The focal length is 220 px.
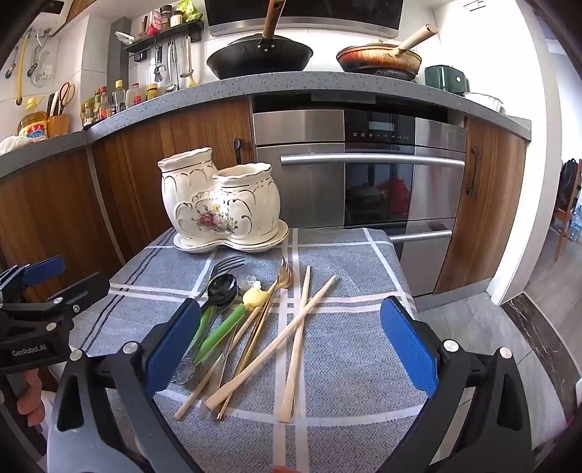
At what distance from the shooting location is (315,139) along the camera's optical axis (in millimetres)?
458

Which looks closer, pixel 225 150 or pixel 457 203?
pixel 225 150

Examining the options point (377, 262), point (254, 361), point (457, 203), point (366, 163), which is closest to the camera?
point (254, 361)

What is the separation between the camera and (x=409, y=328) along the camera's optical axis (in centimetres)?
8.0

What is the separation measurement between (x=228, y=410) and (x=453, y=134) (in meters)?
0.727

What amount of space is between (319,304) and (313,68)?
1.032m

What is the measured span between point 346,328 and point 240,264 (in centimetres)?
17.0

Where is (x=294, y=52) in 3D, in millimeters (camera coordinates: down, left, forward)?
(-558, -18, 498)

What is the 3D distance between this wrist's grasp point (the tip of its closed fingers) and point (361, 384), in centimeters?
9.6

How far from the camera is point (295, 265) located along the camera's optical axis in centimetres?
29.2

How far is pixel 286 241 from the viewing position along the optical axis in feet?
1.150

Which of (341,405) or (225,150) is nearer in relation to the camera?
(341,405)

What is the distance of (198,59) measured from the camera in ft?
2.419

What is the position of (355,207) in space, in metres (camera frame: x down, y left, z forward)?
(-0.078, -0.169, 0.544)

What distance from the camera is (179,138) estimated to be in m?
0.433

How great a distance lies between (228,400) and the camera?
13.5 centimetres

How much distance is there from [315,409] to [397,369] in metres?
0.075

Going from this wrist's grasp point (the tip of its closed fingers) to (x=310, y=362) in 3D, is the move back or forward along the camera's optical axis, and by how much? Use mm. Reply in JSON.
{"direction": "forward", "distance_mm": 37}

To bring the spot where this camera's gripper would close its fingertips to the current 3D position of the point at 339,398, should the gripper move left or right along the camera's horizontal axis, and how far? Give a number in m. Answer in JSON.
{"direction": "right", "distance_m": 0.037}

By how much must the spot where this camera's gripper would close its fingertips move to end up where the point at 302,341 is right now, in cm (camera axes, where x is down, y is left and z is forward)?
(5.7, -1.2, 5.9)

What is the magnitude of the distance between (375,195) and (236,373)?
50.8 cm

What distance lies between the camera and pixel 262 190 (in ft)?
0.908

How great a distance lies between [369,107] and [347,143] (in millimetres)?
184

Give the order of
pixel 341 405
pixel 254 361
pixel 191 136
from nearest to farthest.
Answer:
pixel 341 405, pixel 254 361, pixel 191 136

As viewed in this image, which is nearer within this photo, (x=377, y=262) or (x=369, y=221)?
(x=377, y=262)

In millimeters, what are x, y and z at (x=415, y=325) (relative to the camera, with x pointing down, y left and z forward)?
(37, -55, 80)

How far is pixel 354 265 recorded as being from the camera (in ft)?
0.914
